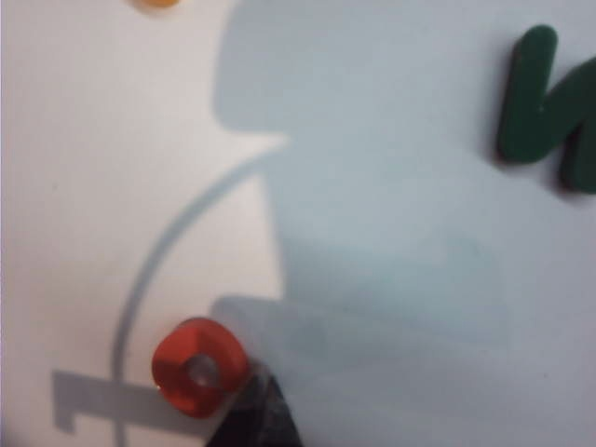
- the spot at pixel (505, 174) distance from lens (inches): 3
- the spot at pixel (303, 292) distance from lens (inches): 4
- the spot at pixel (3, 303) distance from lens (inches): 5
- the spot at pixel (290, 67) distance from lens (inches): 4
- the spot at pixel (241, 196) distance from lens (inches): 4
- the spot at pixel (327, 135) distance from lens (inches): 4
